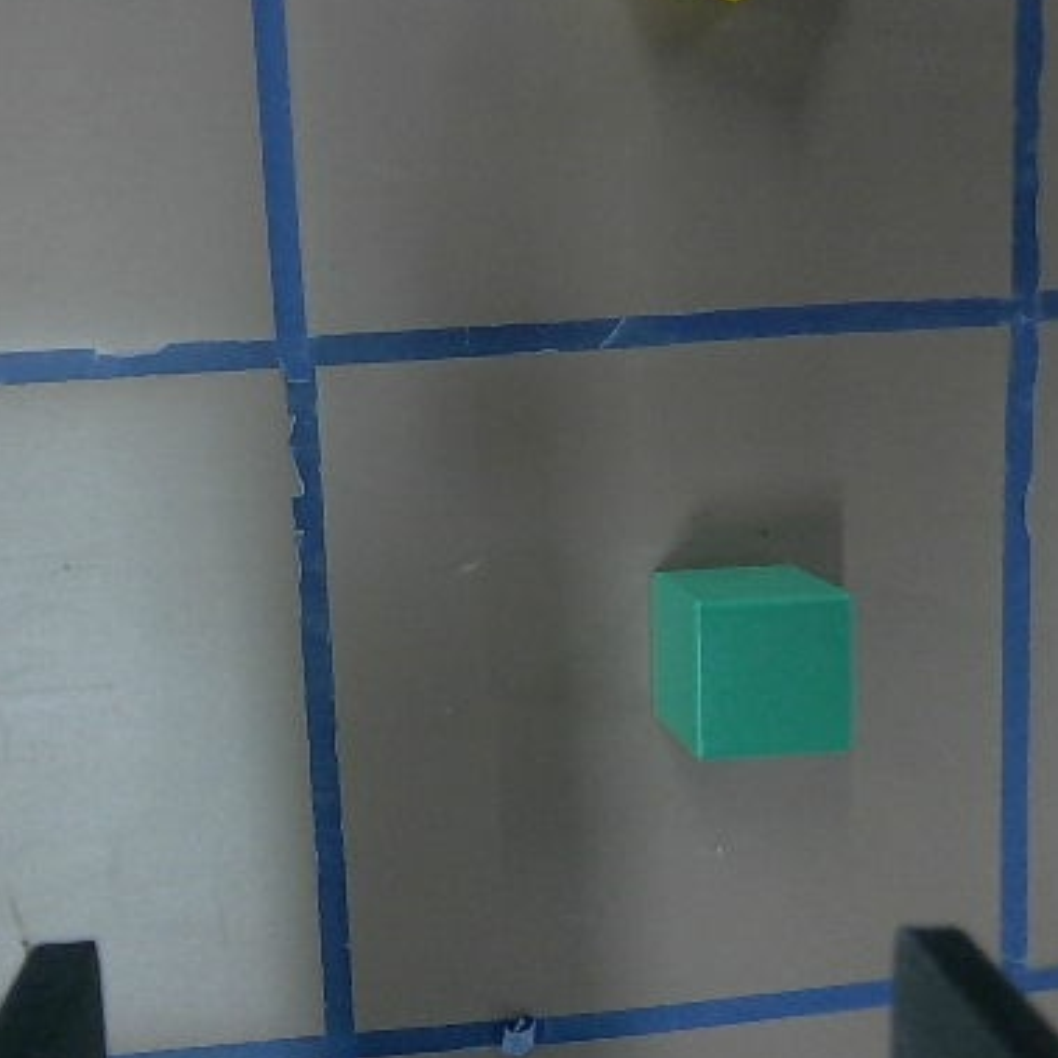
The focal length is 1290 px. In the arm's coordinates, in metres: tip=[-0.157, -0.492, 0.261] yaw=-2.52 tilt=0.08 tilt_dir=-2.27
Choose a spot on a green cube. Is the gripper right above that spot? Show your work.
Green cube: at (755, 646)
Where the gripper would land: (366, 600)
Offset right in the image ≈ 0.113 m
Offset up in the image ≈ -0.009 m
Image right, in the arm's axes = (cos(yaw), sin(yaw)) = (cos(-2.52), sin(-2.52)) = (-0.813, -0.582)
Image up, in the arm's axes = (-sin(yaw), cos(yaw)) = (0.582, -0.813)
Move = offset right × image right + offset up × image up = 0.113 × (-0.813, -0.582) + (-0.009) × (0.582, -0.813) = (-0.097, -0.058) m
Target = tip + move = (-0.157, -0.492) + (-0.097, -0.058) = (-0.254, -0.550) m
Distance to move = √((-0.097)² + (-0.058)²) = 0.113 m
Lined up (within 0.02 m)? 0.113 ≥ 0.02, so no
